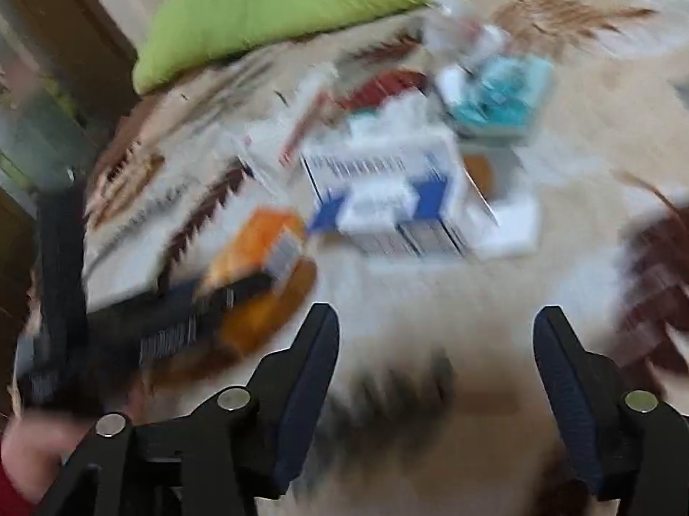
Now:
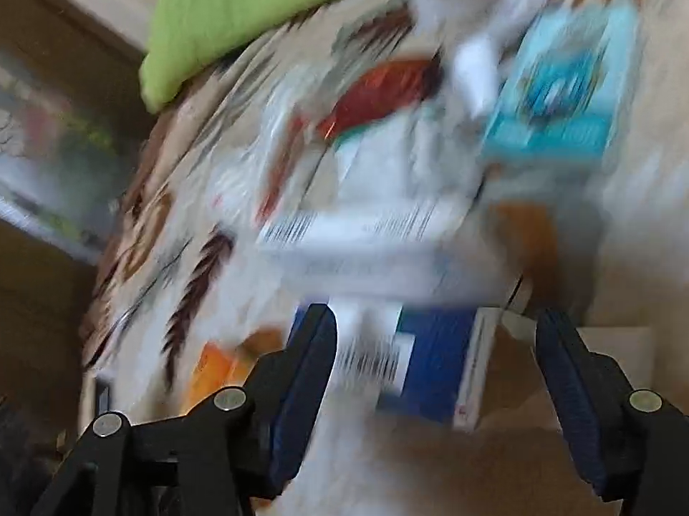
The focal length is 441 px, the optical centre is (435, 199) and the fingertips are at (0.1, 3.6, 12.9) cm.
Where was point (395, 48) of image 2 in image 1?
[395, 66]
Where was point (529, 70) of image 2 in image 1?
[485, 84]
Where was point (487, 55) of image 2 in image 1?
[460, 75]
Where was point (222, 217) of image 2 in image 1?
[250, 153]
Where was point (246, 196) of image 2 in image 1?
[276, 138]
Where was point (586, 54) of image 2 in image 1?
[519, 78]
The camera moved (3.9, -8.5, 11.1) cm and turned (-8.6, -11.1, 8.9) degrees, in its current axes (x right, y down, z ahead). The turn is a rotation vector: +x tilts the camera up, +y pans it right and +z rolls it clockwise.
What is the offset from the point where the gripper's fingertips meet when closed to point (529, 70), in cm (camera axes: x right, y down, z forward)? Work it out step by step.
Same point in image 1: (485, 84)
Lens distortion: small
With the camera's turn undone = (485, 84) rotated by (8.6, 11.1, -8.9) degrees = (554, -10)
Disparity in y = -10 − 70 = -80 px
Pixels from centre = -10 − 199 = -209 px
Depth = (focal length × move down − pixels from centre × move ahead) ÷ disparity = (441 × (-8.5) − (-209) × 11.1) ÷ (-80) = (-3748.5 − (-2319.9)) ÷ (-80) = -1428.6 ÷ (-80) = 17.9 cm
Right of the camera ≈ 4.0 cm
Down from the camera ≈ -5.5 cm
Offset = (right, down, depth) − fingertips = (4.0, -5.5, 17.9) − (0.1, 3.6, 12.9) = (3.9, -9.1, 5.0) cm
Between the fingers? no
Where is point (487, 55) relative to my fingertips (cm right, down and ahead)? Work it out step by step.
Same point in image 1: (460, 75)
Lens distortion: small
With the camera's turn undone = (460, 75) rotated by (8.6, 11.1, -8.9) degrees = (525, -14)
Disparity in y = -14 − 55 = -69 px
Pixels from centre = -14 − 199 = -213 px
Depth = (focal length × move down − pixels from centre × move ahead) ÷ disparity = (441 × (-8.5) − (-213) × 11.1) ÷ (-69) = (-3748.5 − (-2364.3)) ÷ (-69) = -1384.2 ÷ (-69) = 20.1 cm
Right of the camera ≈ 2.5 cm
Down from the camera ≈ -6.9 cm
Offset = (right, down, depth) − fingertips = (2.5, -6.9, 20.1) − (0.1, 3.6, 12.9) = (2.4, -10.5, 7.2) cm
Between the fingers? no
